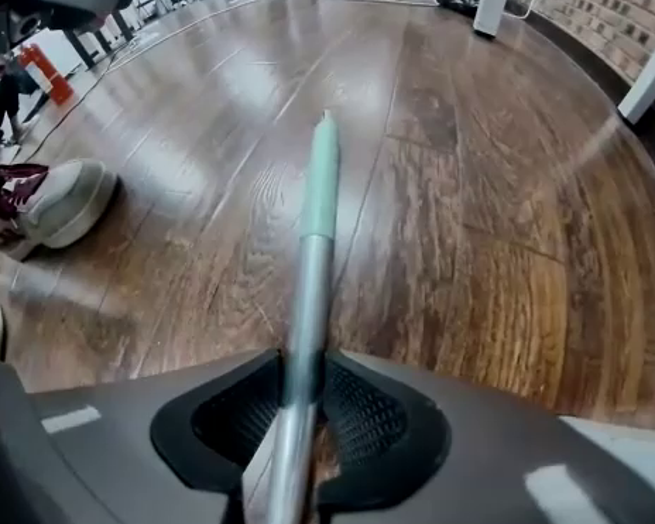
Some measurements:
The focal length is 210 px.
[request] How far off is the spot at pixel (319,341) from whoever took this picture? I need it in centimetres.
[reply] Roughly 11.8 cm.
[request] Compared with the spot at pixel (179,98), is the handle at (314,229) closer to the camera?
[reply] yes
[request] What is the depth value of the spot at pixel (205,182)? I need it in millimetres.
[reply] It's roughly 150 mm from the lens.
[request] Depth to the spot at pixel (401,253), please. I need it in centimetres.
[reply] Approximately 12.6 cm.
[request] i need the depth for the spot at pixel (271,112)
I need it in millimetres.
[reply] Somewhere near 175 mm.
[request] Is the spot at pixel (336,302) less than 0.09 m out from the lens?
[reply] no
